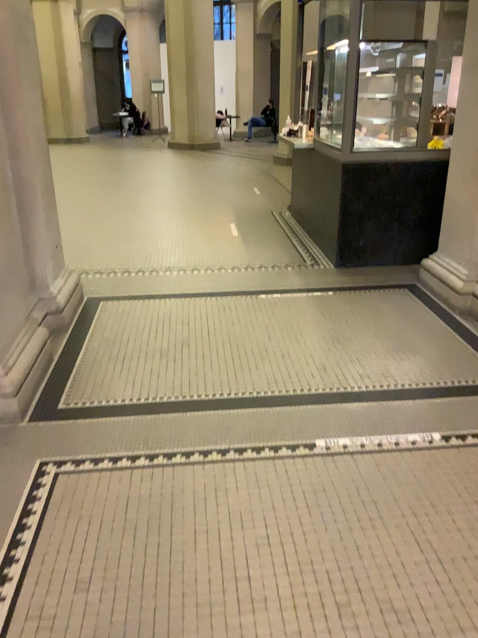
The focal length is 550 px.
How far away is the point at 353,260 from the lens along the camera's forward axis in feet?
16.2

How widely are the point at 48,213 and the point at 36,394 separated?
1.45 meters

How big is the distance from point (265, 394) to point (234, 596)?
1.27 m

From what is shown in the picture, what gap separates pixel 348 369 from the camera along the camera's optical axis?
3.22 meters

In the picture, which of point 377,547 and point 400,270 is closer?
point 377,547

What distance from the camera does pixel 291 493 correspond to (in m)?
2.24

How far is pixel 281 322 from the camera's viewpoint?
3860 millimetres

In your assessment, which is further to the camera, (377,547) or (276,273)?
(276,273)

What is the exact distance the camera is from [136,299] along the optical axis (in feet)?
14.0

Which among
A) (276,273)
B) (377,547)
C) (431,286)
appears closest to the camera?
(377,547)

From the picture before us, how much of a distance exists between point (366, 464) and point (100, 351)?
1827mm

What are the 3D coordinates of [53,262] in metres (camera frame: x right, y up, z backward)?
(-1.30, 0.39, -3.87)

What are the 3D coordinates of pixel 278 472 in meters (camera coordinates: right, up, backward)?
(0.17, -0.65, -2.36)

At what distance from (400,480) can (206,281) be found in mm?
2690

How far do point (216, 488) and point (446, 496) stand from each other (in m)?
0.93

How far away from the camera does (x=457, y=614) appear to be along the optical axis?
1712mm

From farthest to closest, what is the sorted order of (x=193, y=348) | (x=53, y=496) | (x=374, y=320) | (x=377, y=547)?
(x=374, y=320), (x=193, y=348), (x=53, y=496), (x=377, y=547)

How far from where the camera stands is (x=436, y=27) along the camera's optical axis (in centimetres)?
444

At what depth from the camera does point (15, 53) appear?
2.95 metres

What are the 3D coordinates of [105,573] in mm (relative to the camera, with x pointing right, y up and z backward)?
(-450, -857, -1871)

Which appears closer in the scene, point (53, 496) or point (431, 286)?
point (53, 496)

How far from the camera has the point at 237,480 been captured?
233 cm

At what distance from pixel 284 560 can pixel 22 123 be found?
2.71 m
